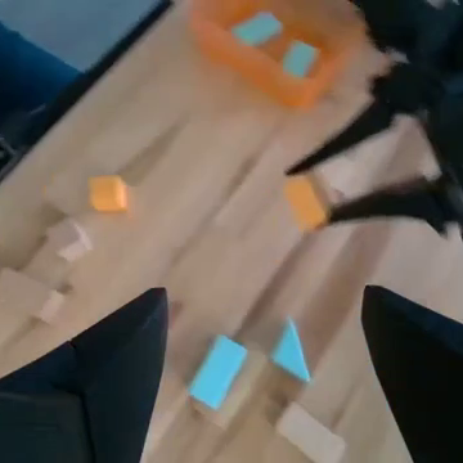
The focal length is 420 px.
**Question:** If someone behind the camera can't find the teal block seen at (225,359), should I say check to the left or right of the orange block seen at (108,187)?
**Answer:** Right

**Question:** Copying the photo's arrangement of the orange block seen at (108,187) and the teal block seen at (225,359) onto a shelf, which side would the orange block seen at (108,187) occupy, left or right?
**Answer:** Left

